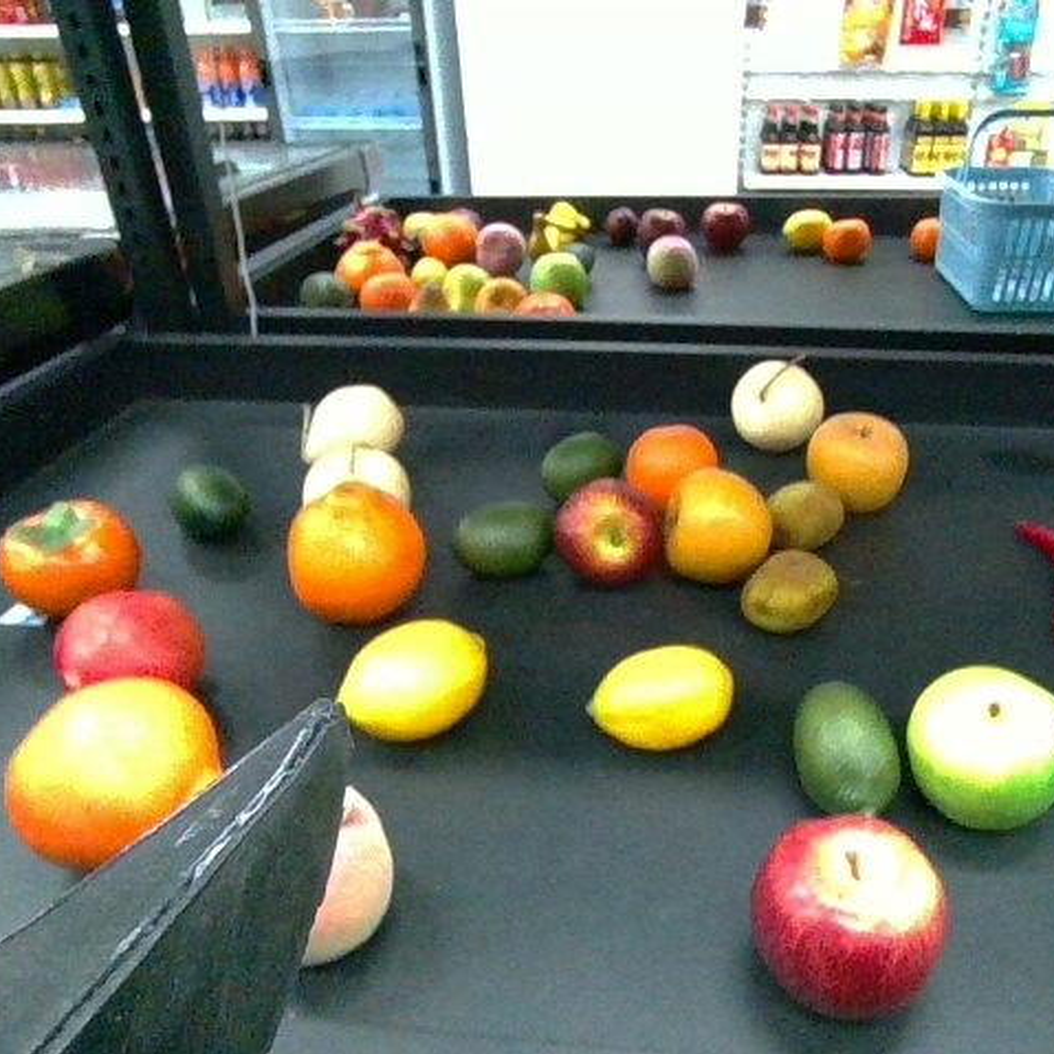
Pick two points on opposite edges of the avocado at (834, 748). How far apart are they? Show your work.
True size ≈ 5.8 cm
Edges: (793, 748), (898, 748)
Size in the image = 898 − 793 = 105 px
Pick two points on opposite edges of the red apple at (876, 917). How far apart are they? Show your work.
True size ≈ 8.4 cm
Edges: (751, 917), (947, 917)
Size in the image = 947 − 751 = 196 px
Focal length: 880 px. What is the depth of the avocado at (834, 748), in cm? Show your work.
Depth = focal length × true size / size in the image = 880 × 5.8 / 105 = 48.6 cm
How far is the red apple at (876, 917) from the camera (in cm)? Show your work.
Depth = focal length × true size / size in the image = 880 × 8.4 / 196 = 37.7 cm
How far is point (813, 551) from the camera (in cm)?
73.4
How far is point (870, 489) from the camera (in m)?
0.764
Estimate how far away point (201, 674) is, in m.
0.602
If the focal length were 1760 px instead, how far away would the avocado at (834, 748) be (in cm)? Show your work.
Depth = focal length × true size / size in the image = 1760 × 5.8 / 105 = 97.2 cm
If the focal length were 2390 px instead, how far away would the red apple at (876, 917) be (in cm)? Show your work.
Depth = focal length × true size / size in the image = 2390 × 8.4 / 196 = 102.4 cm
